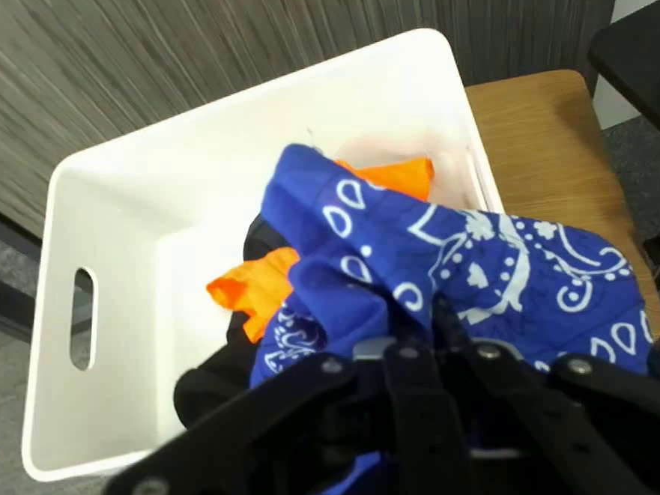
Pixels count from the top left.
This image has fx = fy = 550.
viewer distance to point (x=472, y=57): 801 millimetres.
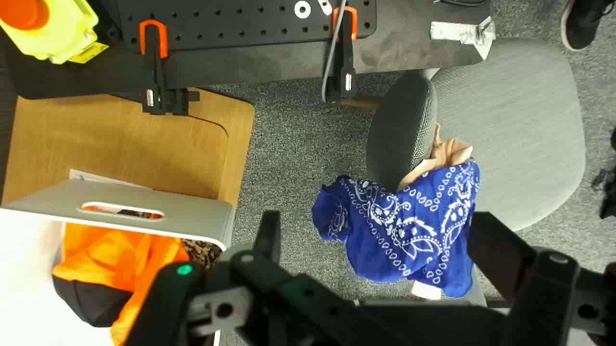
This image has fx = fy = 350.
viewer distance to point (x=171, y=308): 91 millimetres.
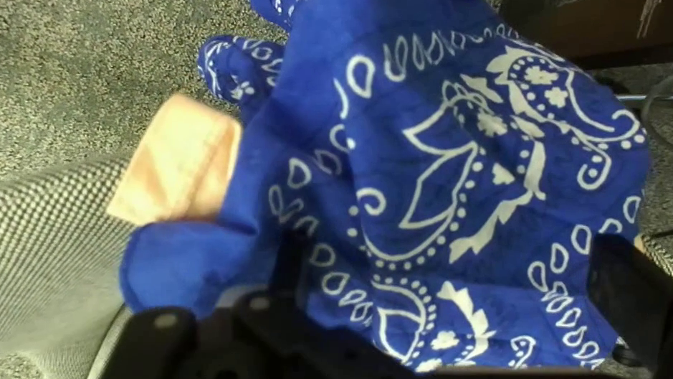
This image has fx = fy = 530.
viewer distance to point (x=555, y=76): 166 millimetres.
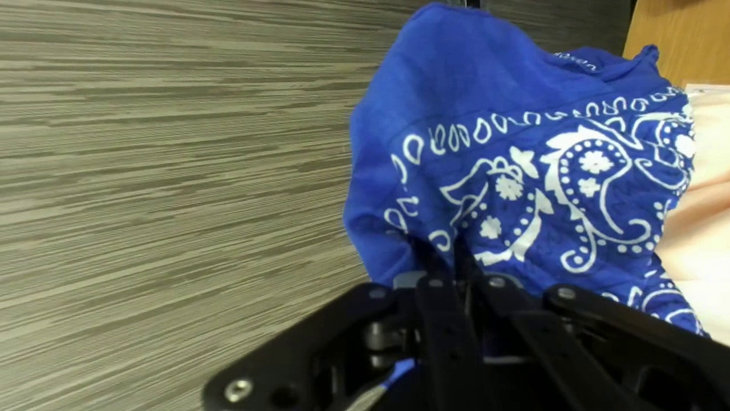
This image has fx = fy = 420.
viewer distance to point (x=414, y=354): 121 millimetres.
